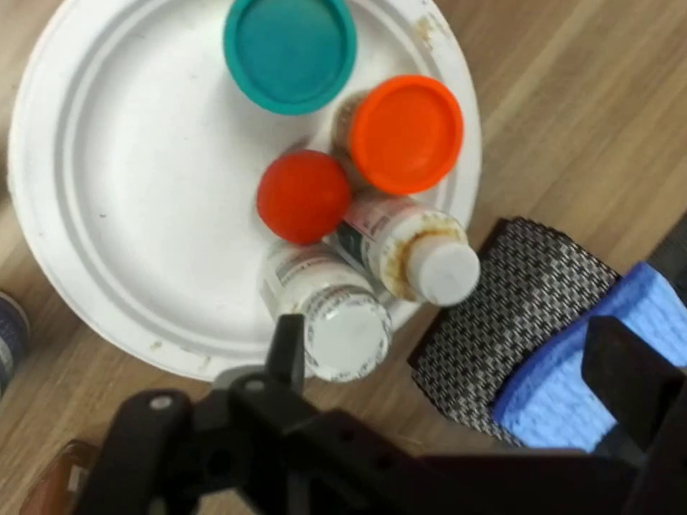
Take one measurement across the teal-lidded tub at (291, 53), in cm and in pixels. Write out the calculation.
Real size: about 4.9 cm
Edges: (225, 57), (355, 57)
Apparent size = 355 - 225 = 130 px
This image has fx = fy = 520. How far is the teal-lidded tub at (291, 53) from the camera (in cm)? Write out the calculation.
Depth = focal length * real size / apparent size = 520 * 4.9 / 130 = 19.6 cm
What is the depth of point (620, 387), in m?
0.139
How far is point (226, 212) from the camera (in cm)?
26.3
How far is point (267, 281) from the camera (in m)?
0.256
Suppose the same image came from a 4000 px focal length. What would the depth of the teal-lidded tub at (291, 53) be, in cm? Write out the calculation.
Depth = focal length * real size / apparent size = 4000 * 4.9 / 130 = 150.8 cm
